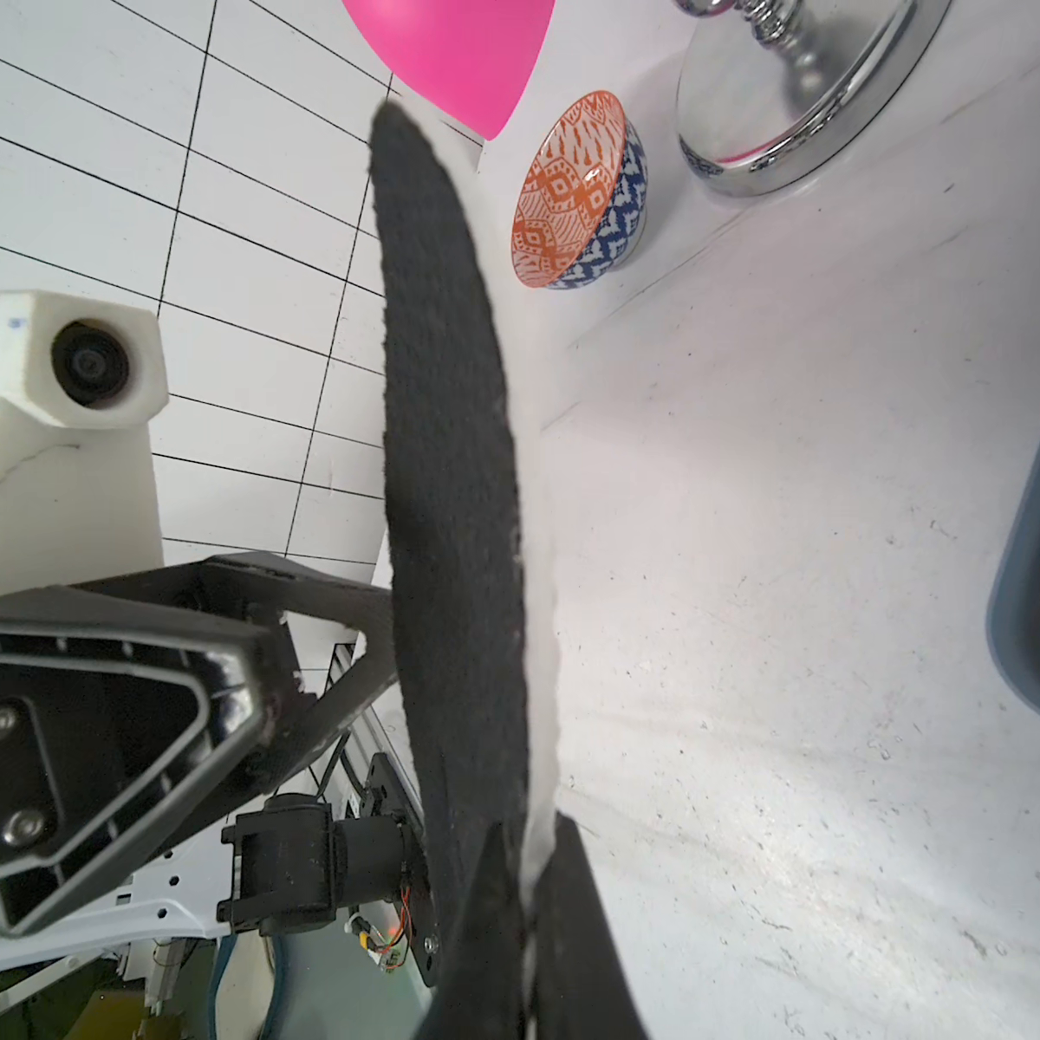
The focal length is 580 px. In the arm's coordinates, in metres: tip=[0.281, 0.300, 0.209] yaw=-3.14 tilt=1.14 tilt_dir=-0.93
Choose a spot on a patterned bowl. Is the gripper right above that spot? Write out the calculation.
Patterned bowl: at (580, 250)
Going straight down, the gripper lands at: (974, 803)
Gap right in the image ≈ -0.128 m
Gap up in the image ≈ 0.288 m
Image right, in the arm's axes = (cos(yaw), sin(yaw)) = (cos(-3.14), sin(-3.14)) = (-1.000, -0.002)
Image up, in the arm's axes = (-sin(yaw), cos(yaw)) = (0.002, -1.000)
Move = gap right × image right + gap up × image up = -0.128 × (-1.000, -0.002) + 0.288 × (0.002, -1.000) = (0.129, -0.288) m
New position = tip + move = (0.281, 0.300) + (0.129, -0.288) = (0.410, 0.012) m
Length of the move = √(0.129² + (-0.288)²) = 0.316 m
Lined up (within 0.02 m)? 0.316 ≥ 0.02, so no
